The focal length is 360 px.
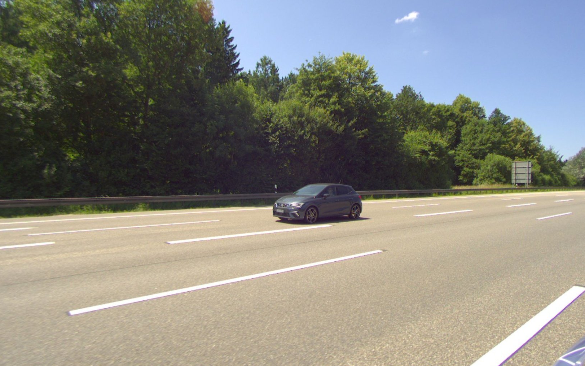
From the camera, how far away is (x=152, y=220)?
43.6 ft

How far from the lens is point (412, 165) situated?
4530cm

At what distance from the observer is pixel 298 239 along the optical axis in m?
9.44

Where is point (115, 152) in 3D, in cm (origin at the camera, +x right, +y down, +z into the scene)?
(-1145, -191, 2290)

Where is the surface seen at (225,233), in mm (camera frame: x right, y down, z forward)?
(-1951, 1406, 10360)

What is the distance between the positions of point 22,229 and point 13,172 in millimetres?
11095

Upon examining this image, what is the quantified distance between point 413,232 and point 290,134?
70.8 feet

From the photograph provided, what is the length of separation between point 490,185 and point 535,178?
27332 millimetres

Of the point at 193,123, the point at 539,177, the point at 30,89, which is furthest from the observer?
the point at 539,177

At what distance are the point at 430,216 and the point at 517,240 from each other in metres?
6.95

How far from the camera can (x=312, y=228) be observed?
11.6 metres

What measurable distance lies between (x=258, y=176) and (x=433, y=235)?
20.2 metres

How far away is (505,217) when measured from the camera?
15.9 m

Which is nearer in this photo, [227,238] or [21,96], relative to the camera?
[227,238]

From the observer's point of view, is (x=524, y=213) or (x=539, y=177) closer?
(x=524, y=213)

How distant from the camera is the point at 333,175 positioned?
3565 cm

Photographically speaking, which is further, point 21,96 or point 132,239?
point 21,96

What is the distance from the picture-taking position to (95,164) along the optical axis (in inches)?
865

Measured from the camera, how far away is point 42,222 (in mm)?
12807

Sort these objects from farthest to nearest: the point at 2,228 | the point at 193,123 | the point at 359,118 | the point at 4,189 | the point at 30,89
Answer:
the point at 359,118
the point at 193,123
the point at 30,89
the point at 4,189
the point at 2,228

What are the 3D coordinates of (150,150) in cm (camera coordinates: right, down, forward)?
(-970, -215, 2424)

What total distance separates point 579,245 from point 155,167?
2257cm

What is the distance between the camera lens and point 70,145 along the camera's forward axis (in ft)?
75.7
